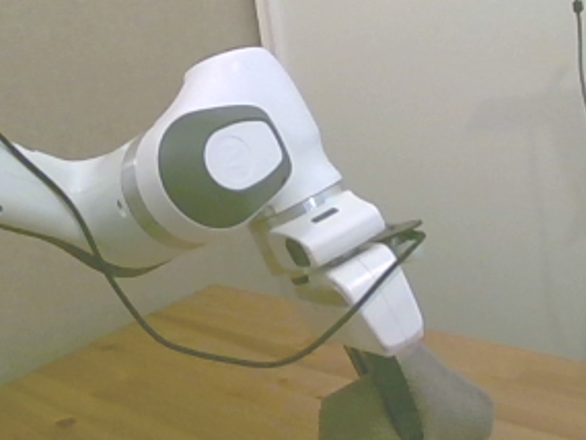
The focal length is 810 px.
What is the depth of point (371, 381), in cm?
67.8
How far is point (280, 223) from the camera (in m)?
0.626
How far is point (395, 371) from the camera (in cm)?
66.1
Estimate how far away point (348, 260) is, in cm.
58.7
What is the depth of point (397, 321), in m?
0.578
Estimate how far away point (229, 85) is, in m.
0.608
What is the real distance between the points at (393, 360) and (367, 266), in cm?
11.7
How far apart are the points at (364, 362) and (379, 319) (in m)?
0.106
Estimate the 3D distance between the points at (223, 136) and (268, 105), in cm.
7.0
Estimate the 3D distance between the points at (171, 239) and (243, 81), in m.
0.132
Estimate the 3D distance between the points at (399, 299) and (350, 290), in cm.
3.7
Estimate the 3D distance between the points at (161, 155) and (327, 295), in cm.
18.9
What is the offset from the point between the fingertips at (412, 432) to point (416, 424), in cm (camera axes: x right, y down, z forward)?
0.3, -1.0, -0.9
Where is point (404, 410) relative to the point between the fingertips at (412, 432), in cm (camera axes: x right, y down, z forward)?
-0.8, -2.3, -1.5
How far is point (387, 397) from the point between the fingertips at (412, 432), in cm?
4.7
